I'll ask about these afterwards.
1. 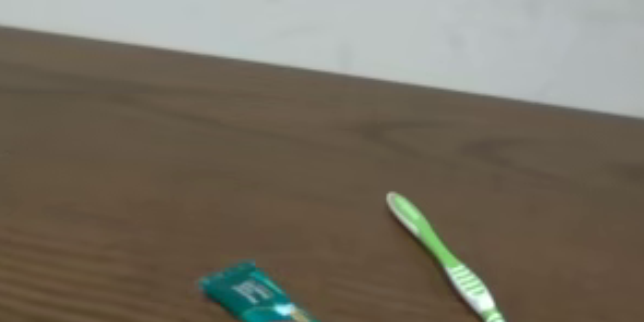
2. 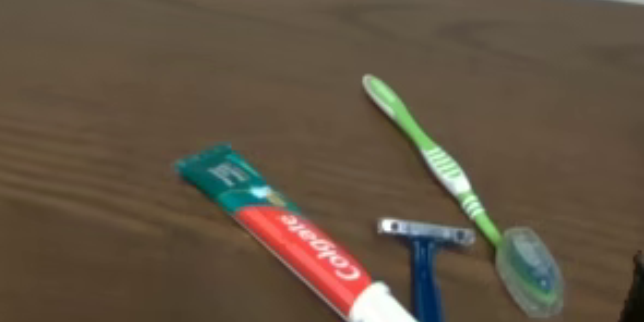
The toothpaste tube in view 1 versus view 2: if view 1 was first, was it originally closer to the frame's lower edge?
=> yes
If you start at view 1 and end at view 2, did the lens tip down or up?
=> down
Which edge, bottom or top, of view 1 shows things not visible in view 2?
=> top
